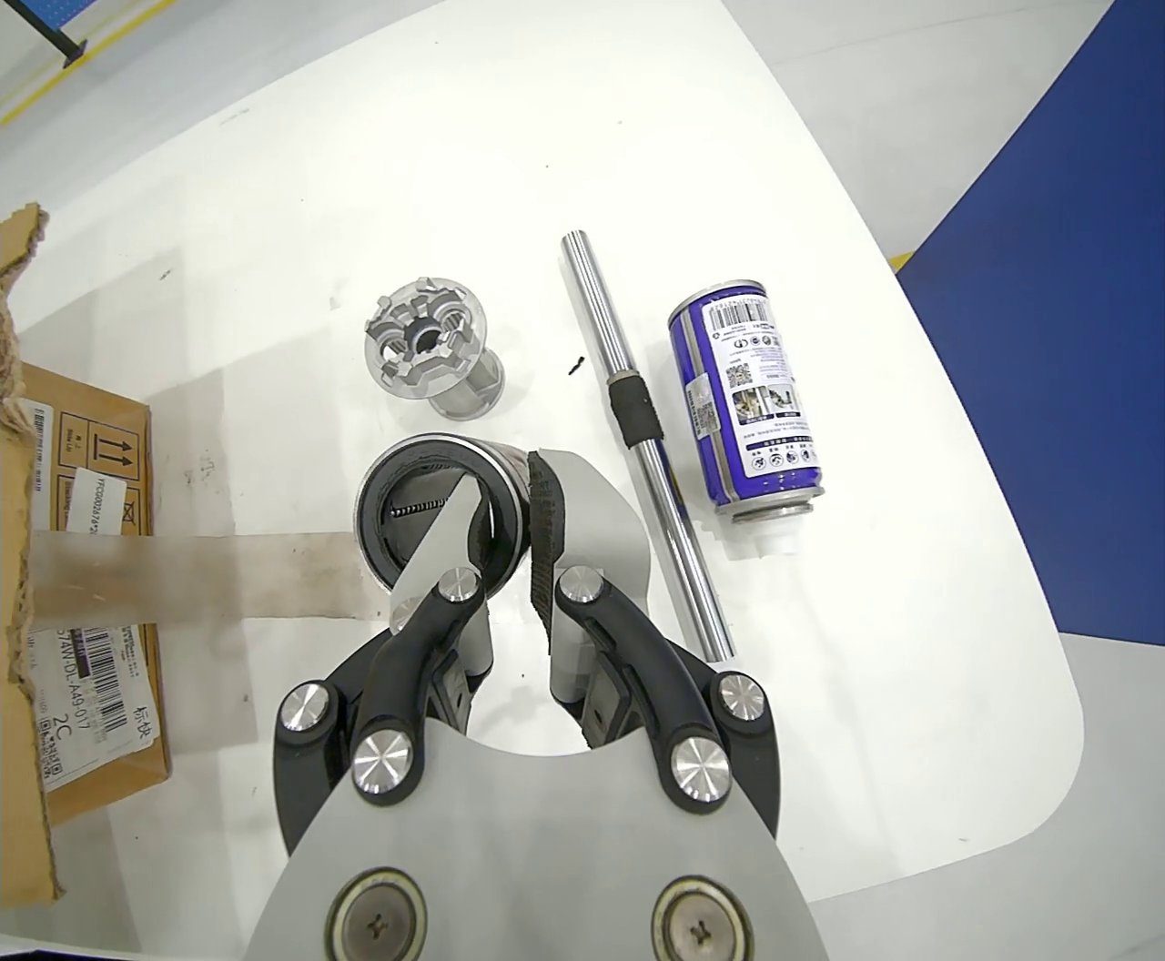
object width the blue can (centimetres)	4.2
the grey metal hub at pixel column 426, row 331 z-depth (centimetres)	19.7
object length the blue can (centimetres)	9.6
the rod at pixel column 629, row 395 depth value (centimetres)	20.5
